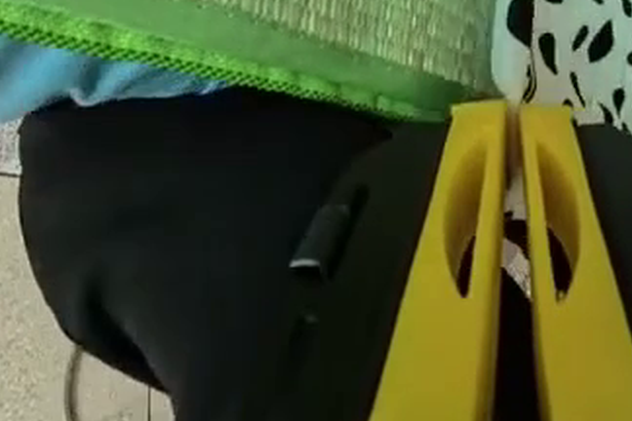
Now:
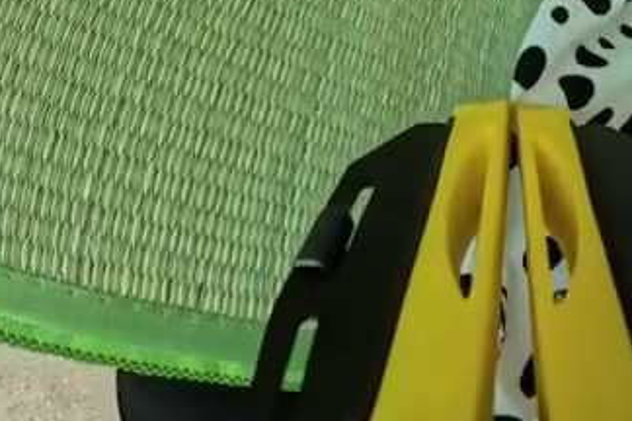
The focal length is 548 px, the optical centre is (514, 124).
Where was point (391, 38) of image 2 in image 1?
out of view
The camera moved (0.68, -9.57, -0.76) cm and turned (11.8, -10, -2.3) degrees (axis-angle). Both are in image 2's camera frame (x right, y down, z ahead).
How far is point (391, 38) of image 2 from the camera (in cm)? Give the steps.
Match in image 1: out of view, so can't triangulate
Estimated depth ≈ 25.5 cm
